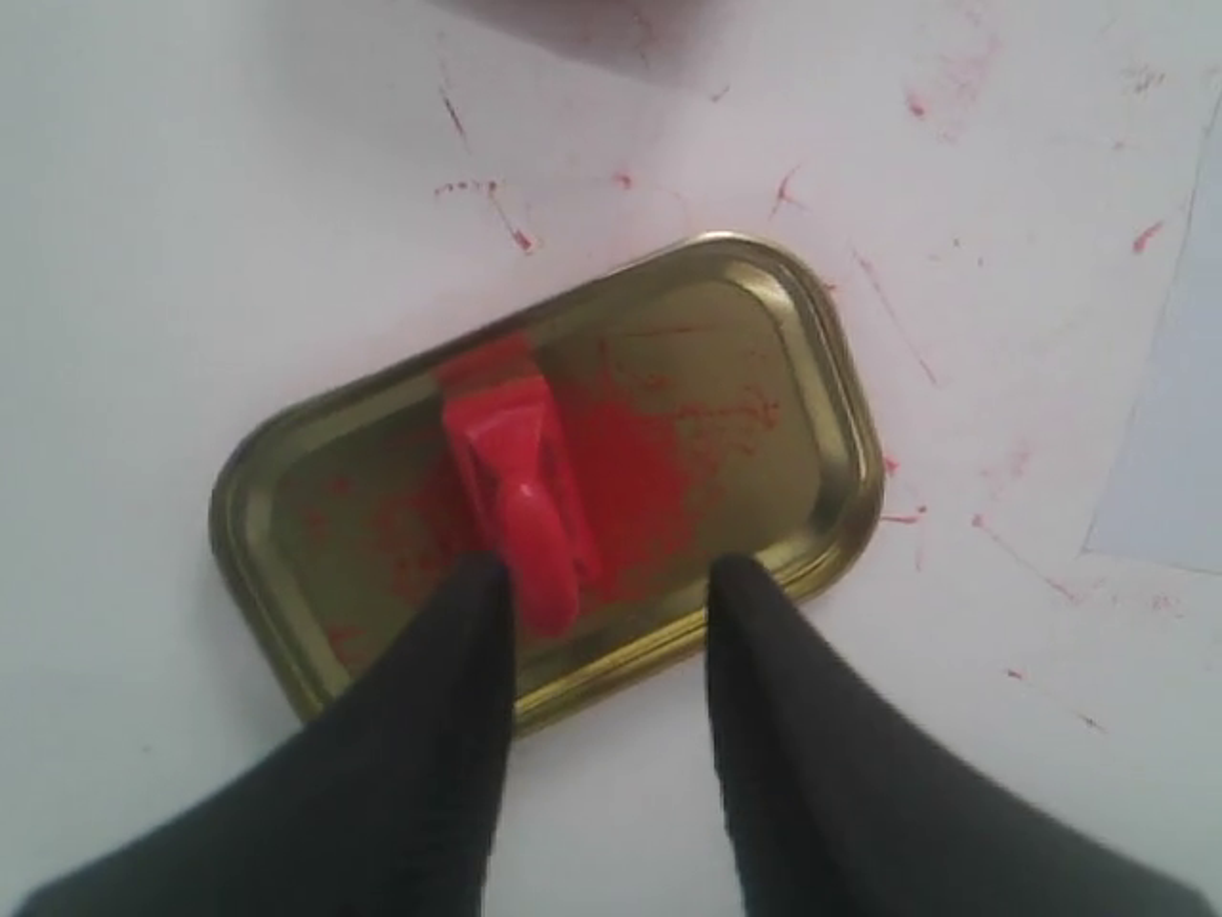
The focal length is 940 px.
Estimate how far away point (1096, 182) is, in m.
0.22
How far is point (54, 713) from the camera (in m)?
0.20
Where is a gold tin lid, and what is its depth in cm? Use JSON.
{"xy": [697, 367], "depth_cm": 21.0}
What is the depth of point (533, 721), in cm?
21.3
